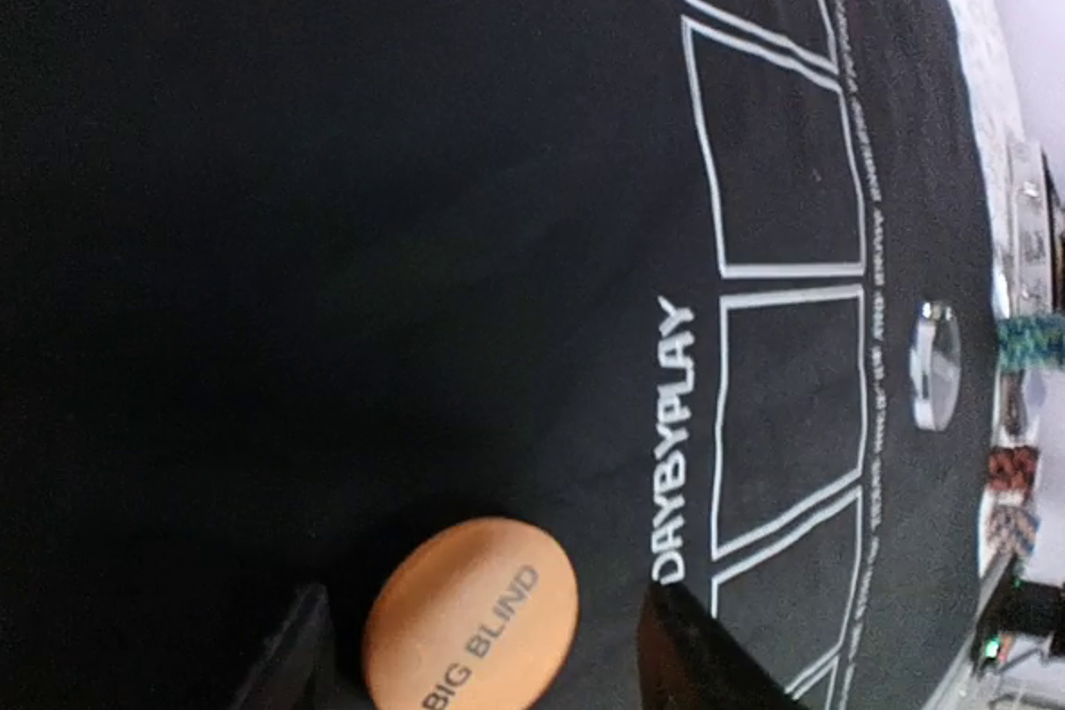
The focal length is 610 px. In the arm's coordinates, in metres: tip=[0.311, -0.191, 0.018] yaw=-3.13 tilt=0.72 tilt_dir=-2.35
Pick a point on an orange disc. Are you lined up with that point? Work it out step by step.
Orange disc: at (471, 629)
Where the gripper would land if lowered vertically: (450, 589)
Gap right in the picture ≈ 0.005 m
Gap up in the picture ≈ -0.009 m
Picture right, in the arm's axes = (cos(yaw), sin(yaw)) = (cos(-3.13), sin(-3.13)) = (-1.000, -0.012)
Picture up, in the arm's axes = (-sin(yaw), cos(yaw)) = (0.012, -1.000)
Move = gap right × picture right + gap up × picture up = 0.005 × (-1.000, -0.012) + (-0.009) × (0.012, -1.000) = (-0.005, 0.009) m
Goal = tip + move = (0.311, -0.191) + (-0.005, 0.009) = (0.306, -0.182) m
Length of the move = √((-0.005)² + 0.009²) = 0.010 m
Lined up (within 0.02 m)? 0.010 < 0.02, so yes
